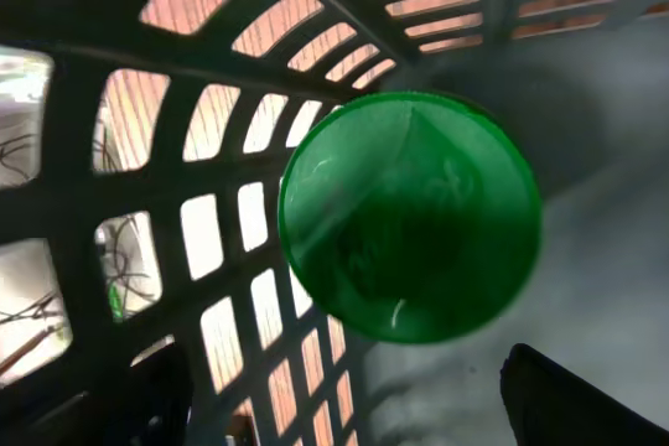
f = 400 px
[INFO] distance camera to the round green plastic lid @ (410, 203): 0.098 meters.
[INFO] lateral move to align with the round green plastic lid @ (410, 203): 0.017 meters right.
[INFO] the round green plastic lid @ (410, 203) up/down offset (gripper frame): 0.033 meters up.
